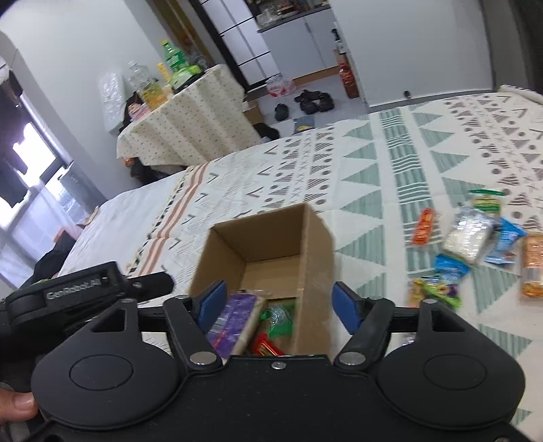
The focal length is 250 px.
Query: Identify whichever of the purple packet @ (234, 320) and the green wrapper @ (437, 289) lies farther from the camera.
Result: The purple packet sits farther back.
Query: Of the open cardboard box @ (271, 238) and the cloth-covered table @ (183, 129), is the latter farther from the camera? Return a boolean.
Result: true
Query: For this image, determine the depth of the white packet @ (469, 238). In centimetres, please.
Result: 23.6 centimetres.
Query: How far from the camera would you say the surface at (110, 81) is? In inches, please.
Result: Roughly 52.3 inches.
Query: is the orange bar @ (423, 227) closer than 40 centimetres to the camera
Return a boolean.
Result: true
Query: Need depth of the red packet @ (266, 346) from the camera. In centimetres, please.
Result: 27.2 centimetres.
